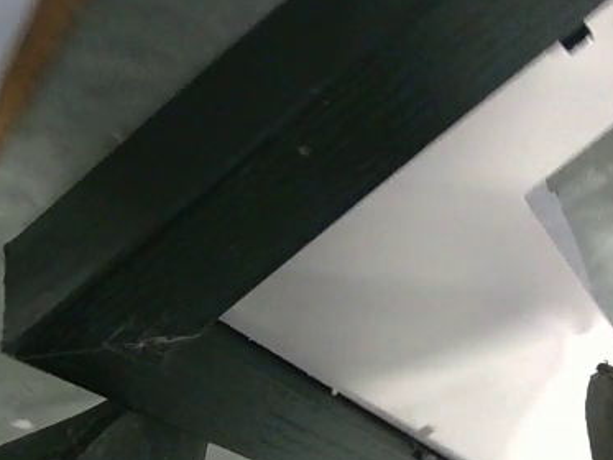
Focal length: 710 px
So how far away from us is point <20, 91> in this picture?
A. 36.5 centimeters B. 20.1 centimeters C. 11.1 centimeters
C
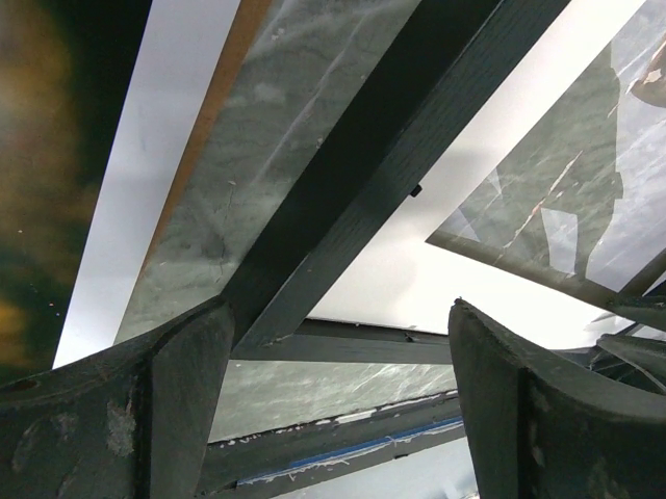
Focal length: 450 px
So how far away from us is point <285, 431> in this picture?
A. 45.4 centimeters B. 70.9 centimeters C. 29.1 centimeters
C
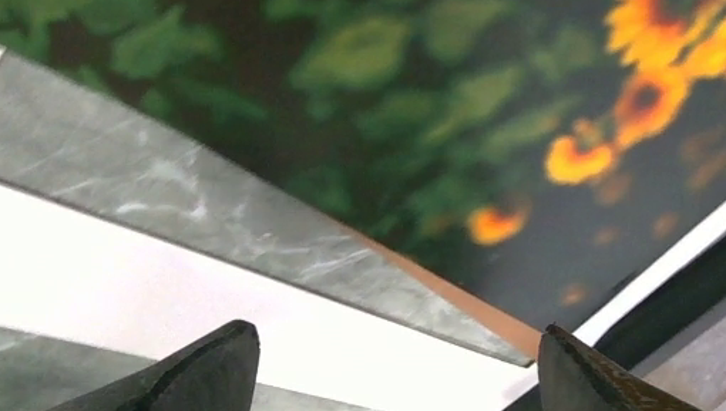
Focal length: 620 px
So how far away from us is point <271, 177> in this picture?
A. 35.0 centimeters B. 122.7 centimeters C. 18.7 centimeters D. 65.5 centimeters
C
